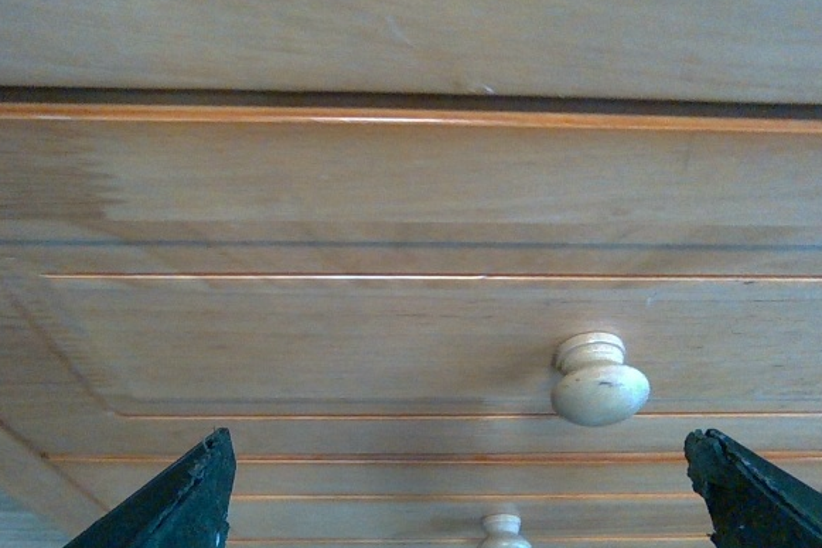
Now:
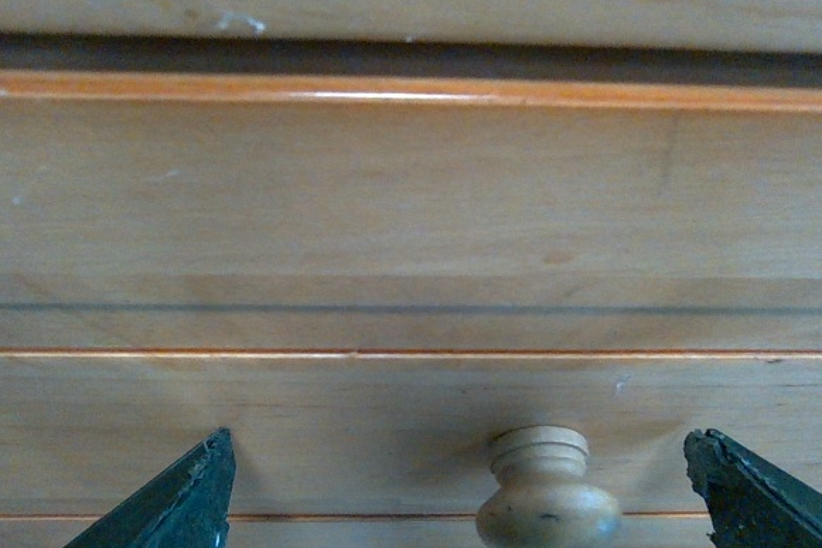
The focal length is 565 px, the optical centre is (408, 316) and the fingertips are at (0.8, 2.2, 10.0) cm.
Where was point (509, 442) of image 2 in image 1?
[571, 343]
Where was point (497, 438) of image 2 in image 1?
[562, 342]
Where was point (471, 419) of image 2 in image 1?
[548, 327]
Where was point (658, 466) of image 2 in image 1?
[671, 368]
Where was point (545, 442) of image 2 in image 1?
[597, 342]
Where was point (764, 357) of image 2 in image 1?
[742, 280]
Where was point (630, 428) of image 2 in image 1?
[653, 335]
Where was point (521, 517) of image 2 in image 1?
[585, 385]
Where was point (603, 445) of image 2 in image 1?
[634, 348]
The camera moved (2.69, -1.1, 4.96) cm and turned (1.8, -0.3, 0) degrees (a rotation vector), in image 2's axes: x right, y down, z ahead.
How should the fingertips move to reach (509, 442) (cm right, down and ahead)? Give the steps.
Match in image 1: (571, 343)
Lens distortion: small
With the camera's turn undone = (571, 343) rotated by (-1.8, 0.3, 0) degrees = (575, 361)
Disparity in y = 361 − 442 = -81 px
Pixels from centre = 361 − 316 = 45 px
Depth = (focal length × move down − pixels from centre × move ahead) ÷ disparity = (565 × (-1.1) − 45 × 4.96) ÷ (-81) = (-621.5 − 223.2) ÷ (-81) = -844.7 ÷ (-81) = 10.4 cm
Right of the camera = (x − centre x) × depth ÷ focal length = (509 − 408) × 10.4 ÷ 565 = 1.9 cm
Down from the camera = (y − centre y) × depth ÷ focal length = (442 − 316) × 10.4 ÷ 565 = 2.3 cm
From the fingertips = (right, down, depth) − fingertips = (1.9, 2.3, 10.4) − (0.8, 2.2, 10.0) = (1.1, 0.1, 0.4) cm
Between the fingers? yes
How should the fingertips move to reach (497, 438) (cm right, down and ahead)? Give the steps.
Match in image 1: (562, 342)
Lens distortion: small
With the camera's turn undone = (562, 342) rotated by (-1.8, 0.3, 0) degrees = (565, 360)
Disparity in y = 360 − 438 = -78 px
Pixels from centre = 360 − 316 = 44 px
Depth = (focal length × move down − pixels from centre × move ahead) ÷ disparity = (565 × (-1.1) − 44 × 4.96) ÷ (-78) = (-621.5 − 218.24) ÷ (-78) = -839.74 ÷ (-78) = 10.8 cm
Right of the camera = (x − centre x) × depth ÷ focal length = (497 − 408) × 10.8 ÷ 565 = 1.7 cm
Down from the camera = (y − centre y) × depth ÷ focal length = (438 − 316) × 10.8 ÷ 565 = 2.3 cm
From the fingertips = (right, down, depth) − fingertips = (1.7, 2.3, 10.8) − (0.8, 2.2, 10.0) = (0.9, 0.1, 0.8) cm
Between the fingers? maybe
